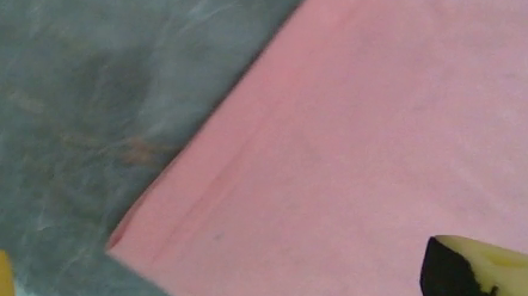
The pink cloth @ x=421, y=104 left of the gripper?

No.

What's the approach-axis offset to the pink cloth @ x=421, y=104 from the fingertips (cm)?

Moving straight along its axis, the tool tip reaches the level of the pink cloth @ x=421, y=104 after 10.7 centimetres.

